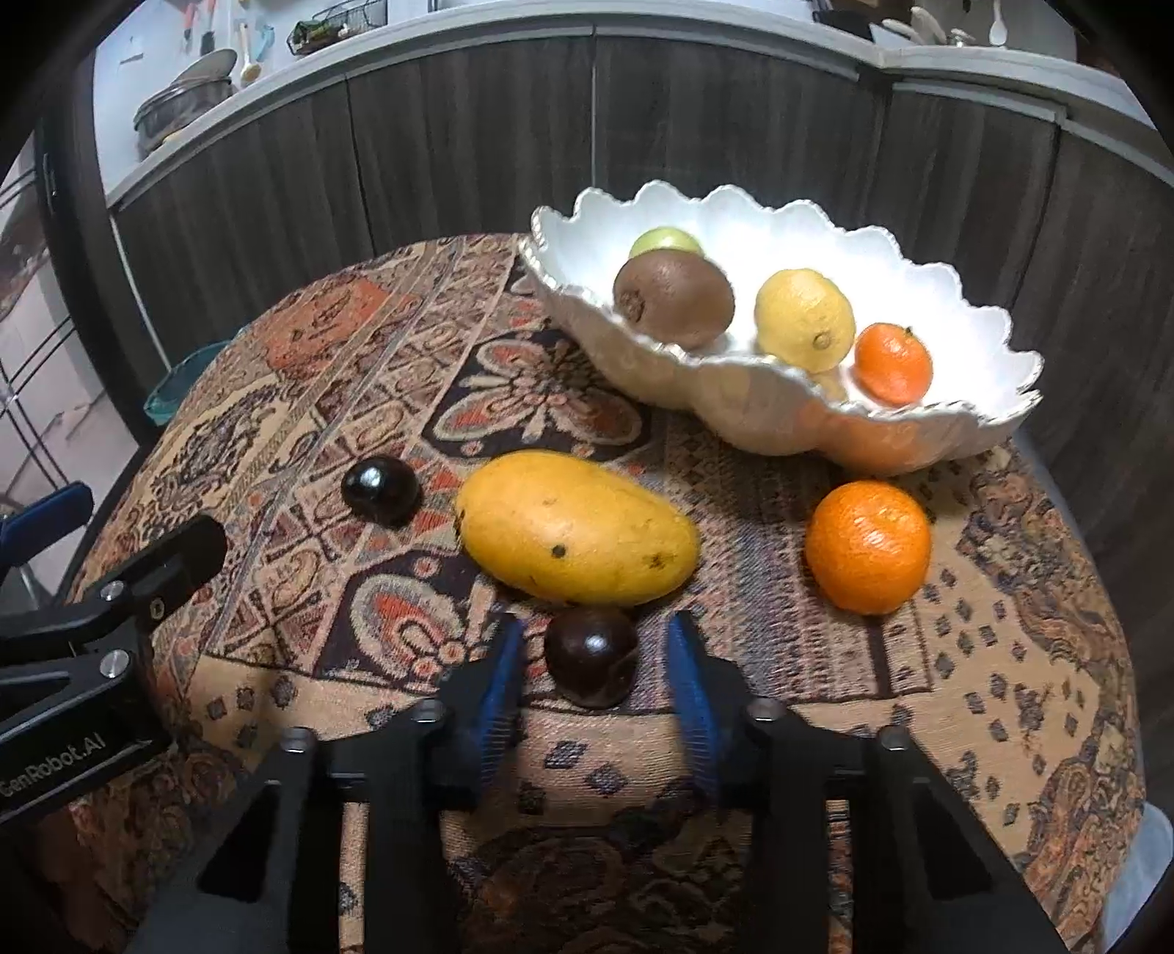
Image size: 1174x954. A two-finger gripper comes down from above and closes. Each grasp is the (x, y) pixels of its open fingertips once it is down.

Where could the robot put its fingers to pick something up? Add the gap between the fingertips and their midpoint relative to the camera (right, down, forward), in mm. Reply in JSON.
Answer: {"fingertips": [[318, 512], [448, 467]], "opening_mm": 56, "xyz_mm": [-81, -6, 160]}

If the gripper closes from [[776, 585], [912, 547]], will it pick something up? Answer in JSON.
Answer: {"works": true}

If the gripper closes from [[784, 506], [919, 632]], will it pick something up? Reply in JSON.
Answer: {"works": true}

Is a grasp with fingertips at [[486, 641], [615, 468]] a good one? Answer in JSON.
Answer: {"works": true}

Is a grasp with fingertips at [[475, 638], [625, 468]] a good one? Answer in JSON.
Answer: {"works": true}

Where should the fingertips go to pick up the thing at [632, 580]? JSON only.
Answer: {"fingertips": [[492, 699], [654, 487]]}

